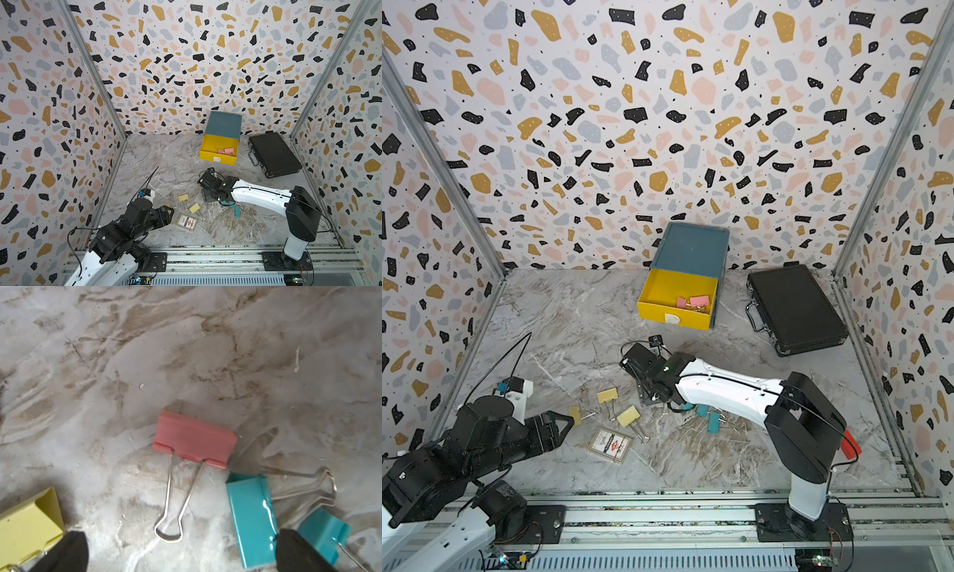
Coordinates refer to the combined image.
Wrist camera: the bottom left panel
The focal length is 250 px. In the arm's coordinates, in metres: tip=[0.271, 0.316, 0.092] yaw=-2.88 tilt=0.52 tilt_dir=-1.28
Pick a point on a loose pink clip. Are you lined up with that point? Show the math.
Loose pink clip: pixel (194, 441)
Where the gripper would land: (186, 485)
Gap right in the picture ≈ 0.005 m
Gap up in the picture ≈ 0.030 m
Picture right, in the arm's axes = (cos(yaw), sin(yaw)) = (cos(-2.88), sin(-2.88)) = (-0.966, -0.259)
Picture up, in the arm's axes = (-sin(yaw), cos(yaw)) = (0.259, -0.966)
Move = gap right * picture right + gap up * picture up = 0.005 * (-0.966, -0.259) + 0.030 * (0.259, -0.966) = (0.003, -0.030) m
Goal = tip + move = (0.271, 0.316) + (0.003, -0.030) = (0.274, 0.286) m
Length of the move = sqrt(0.003^2 + (-0.030)^2) = 0.030 m
Lined up (within 0.02 m)? 0.030 >= 0.02, so no
